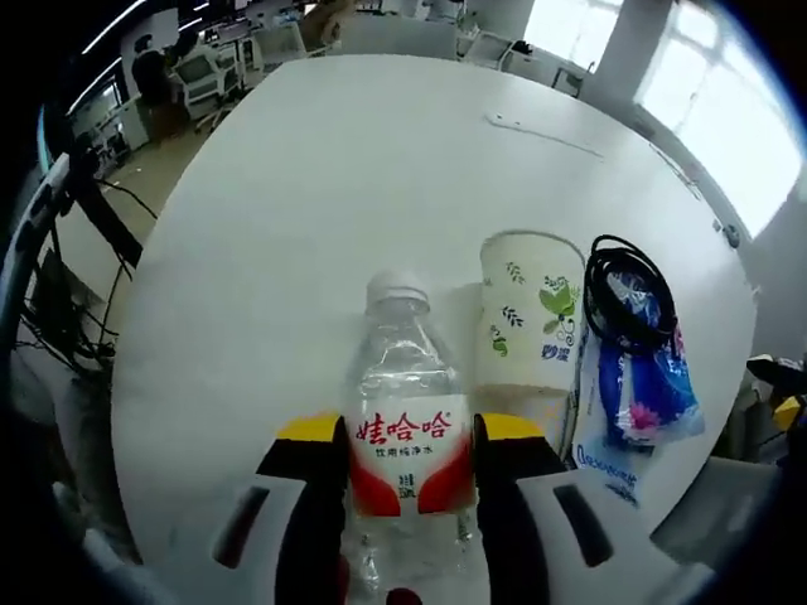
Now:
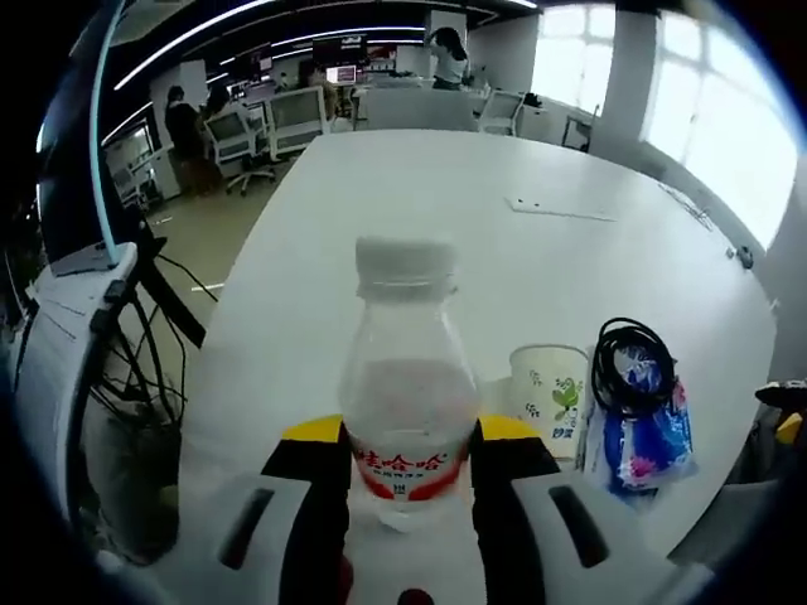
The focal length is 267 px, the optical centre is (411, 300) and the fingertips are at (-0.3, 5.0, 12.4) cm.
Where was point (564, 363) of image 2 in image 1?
[554, 257]
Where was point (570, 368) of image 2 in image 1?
[563, 265]
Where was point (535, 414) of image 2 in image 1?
[516, 321]
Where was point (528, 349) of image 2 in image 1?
[506, 236]
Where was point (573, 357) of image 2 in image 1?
[565, 251]
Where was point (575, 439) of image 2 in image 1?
[572, 363]
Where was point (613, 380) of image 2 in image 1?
[607, 304]
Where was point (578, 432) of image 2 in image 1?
[575, 355]
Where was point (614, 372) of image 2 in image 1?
[610, 295]
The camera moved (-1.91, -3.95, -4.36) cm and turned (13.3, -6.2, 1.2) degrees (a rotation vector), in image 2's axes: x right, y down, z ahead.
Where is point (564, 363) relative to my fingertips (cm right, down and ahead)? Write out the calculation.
Match in image 1: (554, 257)
Lens distortion: too large to triangulate
Depth: about 15.9 cm
Right of the camera: about 10.6 cm
Down from the camera: about 4.3 cm
From the fingertips = (right, down, depth) - fingertips = (10.6, 4.3, 15.9) - (-0.3, 5.0, 12.4) = (10.9, -0.7, 3.5) cm
Between the fingers? no
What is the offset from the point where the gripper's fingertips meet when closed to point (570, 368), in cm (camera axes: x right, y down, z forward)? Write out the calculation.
Match in image 1: (563, 265)
Lens distortion: too large to triangulate
Depth: about 15.7 cm
Right of the camera: about 11.0 cm
Down from the camera: about 4.7 cm
From the fingertips = (right, down, depth) - fingertips = (11.0, 4.7, 15.7) - (-0.3, 5.0, 12.4) = (11.3, -0.3, 3.3) cm
Between the fingers? no
